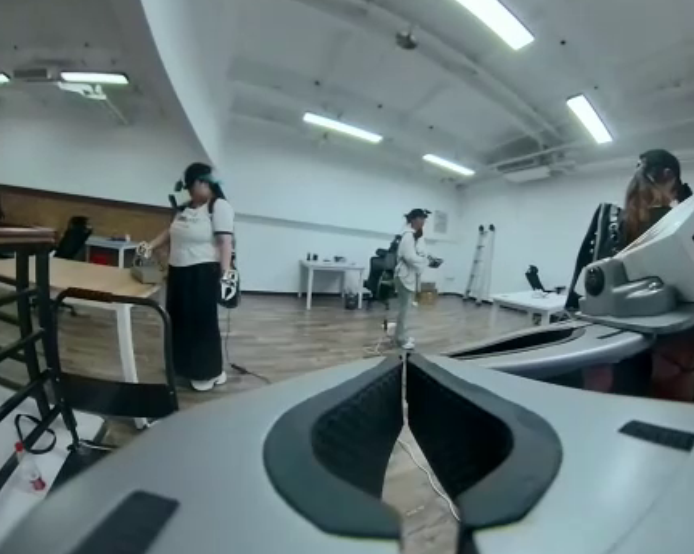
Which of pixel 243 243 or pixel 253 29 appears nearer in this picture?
pixel 253 29

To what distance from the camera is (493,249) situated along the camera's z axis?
15.379ft

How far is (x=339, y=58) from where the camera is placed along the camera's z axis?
2355 mm

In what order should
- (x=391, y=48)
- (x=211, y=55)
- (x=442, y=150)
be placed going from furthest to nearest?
(x=442, y=150) → (x=391, y=48) → (x=211, y=55)

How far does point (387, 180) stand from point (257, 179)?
2.643 m

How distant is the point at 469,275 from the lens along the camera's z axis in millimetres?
5223

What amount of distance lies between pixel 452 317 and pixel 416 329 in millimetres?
1044

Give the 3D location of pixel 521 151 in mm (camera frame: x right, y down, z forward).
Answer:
(3240, -2315, 3442)

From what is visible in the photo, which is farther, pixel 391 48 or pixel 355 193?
pixel 355 193

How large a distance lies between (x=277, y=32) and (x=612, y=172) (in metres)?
5.382

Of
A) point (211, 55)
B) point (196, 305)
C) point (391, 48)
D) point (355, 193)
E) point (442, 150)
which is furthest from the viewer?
point (355, 193)

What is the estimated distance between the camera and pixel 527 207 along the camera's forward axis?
3884mm

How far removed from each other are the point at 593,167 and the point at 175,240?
207.84 inches

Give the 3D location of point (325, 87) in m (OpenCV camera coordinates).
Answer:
(-0.435, -2.749, 2.974)

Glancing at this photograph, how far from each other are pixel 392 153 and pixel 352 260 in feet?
7.859

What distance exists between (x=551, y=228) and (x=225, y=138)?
617.8 centimetres

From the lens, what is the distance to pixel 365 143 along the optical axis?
4345 mm

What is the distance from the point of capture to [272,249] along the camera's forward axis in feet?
14.860

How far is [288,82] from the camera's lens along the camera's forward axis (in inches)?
111.99

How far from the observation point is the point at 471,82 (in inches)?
84.42

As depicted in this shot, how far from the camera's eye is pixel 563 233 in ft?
10.625

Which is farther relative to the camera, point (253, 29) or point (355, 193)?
point (355, 193)

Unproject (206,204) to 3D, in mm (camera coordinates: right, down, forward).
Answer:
(-972, -456, 1555)
